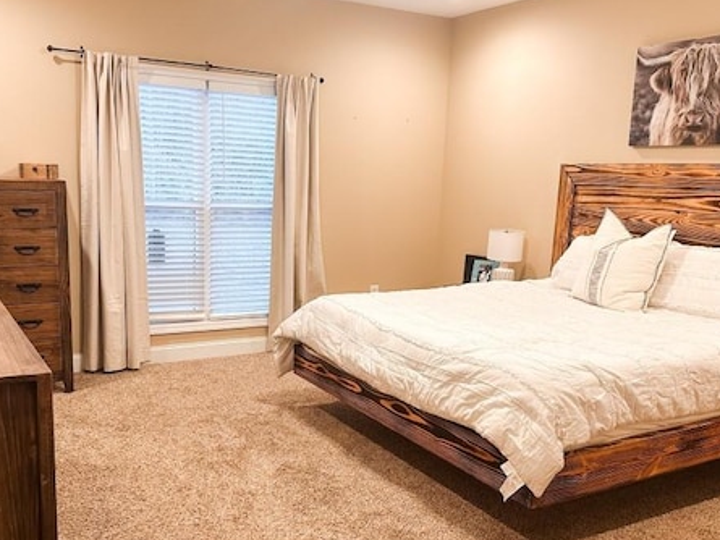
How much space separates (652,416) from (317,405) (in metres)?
2.01

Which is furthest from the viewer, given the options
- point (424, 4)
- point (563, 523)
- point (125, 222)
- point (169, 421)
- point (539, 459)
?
point (424, 4)

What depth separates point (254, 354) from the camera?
5.23 meters

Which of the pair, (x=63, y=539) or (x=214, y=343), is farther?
(x=214, y=343)

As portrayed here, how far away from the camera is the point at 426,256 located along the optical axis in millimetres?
6087

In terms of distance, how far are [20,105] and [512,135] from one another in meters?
3.50

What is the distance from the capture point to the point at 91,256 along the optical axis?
446 cm

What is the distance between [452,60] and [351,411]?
3358mm

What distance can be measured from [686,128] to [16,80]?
13.5 ft

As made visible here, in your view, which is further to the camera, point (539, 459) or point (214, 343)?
point (214, 343)

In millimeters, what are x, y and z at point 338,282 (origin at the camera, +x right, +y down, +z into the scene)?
(-180, 105, 5633)

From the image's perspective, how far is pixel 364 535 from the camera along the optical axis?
2581mm

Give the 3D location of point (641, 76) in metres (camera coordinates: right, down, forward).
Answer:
(1.75, -1.20, 4.37)

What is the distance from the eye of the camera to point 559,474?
2470 millimetres

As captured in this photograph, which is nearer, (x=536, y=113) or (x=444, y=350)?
(x=444, y=350)

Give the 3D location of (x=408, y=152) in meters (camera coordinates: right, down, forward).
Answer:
(0.41, -0.99, 5.84)

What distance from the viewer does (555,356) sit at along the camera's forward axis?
2707 millimetres

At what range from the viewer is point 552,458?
236 cm

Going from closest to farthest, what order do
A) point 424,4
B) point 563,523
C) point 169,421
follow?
point 563,523
point 169,421
point 424,4

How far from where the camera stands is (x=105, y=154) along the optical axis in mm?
4441

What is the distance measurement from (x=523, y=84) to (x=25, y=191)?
3.58 meters

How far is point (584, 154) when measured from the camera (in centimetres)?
478

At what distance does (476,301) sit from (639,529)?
153 cm
